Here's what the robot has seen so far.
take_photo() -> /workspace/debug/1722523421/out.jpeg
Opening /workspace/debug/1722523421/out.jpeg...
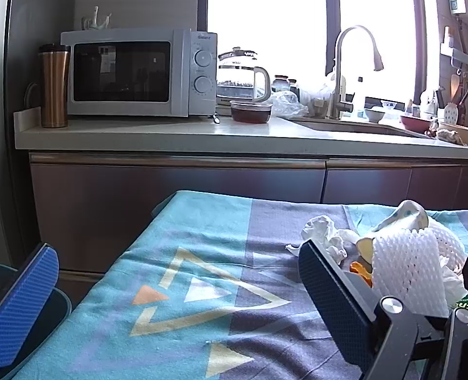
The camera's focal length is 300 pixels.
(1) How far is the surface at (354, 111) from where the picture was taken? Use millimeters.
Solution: The surface at (354, 111) sits about 1293 mm away.
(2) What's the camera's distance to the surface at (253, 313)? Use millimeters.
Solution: 250 mm, roughly.
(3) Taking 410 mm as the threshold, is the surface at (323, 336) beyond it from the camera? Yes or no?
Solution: No
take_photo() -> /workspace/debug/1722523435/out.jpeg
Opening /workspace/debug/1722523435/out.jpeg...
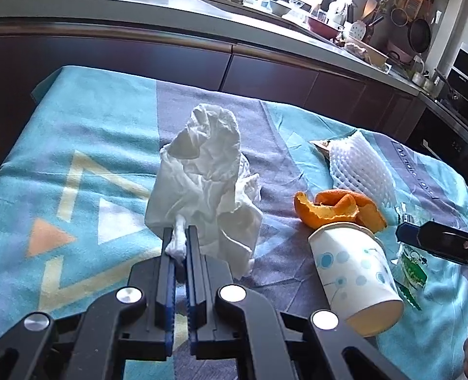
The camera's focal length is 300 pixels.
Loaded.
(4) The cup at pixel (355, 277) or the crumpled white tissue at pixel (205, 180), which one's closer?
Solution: Looks like the crumpled white tissue.
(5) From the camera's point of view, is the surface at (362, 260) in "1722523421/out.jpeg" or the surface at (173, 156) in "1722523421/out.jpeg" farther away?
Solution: It would be the surface at (173, 156) in "1722523421/out.jpeg".
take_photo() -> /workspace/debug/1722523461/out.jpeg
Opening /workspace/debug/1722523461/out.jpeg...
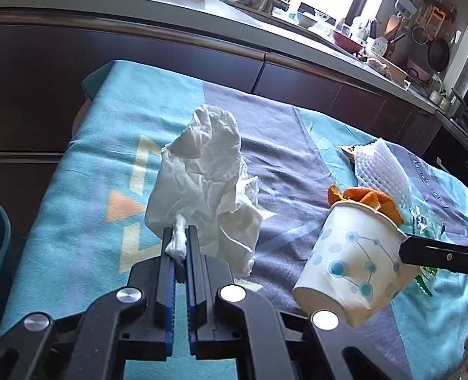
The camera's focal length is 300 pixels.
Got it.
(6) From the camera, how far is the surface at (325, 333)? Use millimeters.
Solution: Roughly 70 mm from the viewpoint.
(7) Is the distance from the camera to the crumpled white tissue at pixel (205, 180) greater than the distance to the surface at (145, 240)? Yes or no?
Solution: No
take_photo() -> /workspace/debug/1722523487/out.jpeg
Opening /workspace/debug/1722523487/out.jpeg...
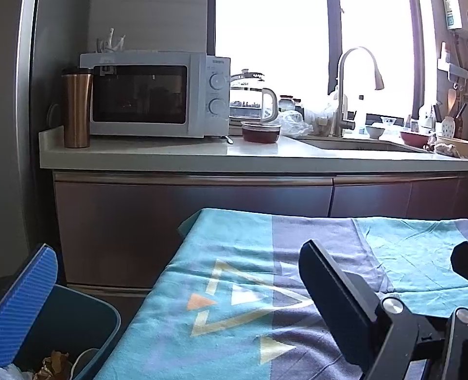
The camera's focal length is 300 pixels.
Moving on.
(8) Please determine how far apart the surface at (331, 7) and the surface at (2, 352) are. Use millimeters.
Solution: About 1725 mm, straight-line.
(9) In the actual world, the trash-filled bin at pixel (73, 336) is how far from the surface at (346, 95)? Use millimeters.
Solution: I'd say 1424 mm.
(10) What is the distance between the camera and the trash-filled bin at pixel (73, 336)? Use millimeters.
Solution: About 353 mm from the camera.
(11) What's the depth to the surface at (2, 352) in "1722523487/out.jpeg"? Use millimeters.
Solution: Close to 57 mm.
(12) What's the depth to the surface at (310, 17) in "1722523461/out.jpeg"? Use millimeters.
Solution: 1255 mm, roughly.
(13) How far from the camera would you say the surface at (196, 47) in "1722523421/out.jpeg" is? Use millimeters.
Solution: Its depth is about 748 mm.
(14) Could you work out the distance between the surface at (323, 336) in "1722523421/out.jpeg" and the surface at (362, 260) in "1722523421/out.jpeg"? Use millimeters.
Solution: Just about 153 mm.
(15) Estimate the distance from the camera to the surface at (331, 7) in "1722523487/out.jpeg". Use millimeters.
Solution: I'd say 1323 mm.
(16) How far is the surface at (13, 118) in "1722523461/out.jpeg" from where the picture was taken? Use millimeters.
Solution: 468 mm, roughly.
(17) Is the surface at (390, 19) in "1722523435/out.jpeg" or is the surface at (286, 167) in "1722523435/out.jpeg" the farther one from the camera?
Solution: The surface at (390, 19) in "1722523435/out.jpeg" is further away.
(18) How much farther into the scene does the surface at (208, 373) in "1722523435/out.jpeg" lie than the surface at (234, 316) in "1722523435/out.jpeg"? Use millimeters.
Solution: About 69 mm further away.
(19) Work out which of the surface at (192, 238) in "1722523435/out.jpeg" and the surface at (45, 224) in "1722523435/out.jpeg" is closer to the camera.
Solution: Looks like the surface at (192, 238) in "1722523435/out.jpeg".
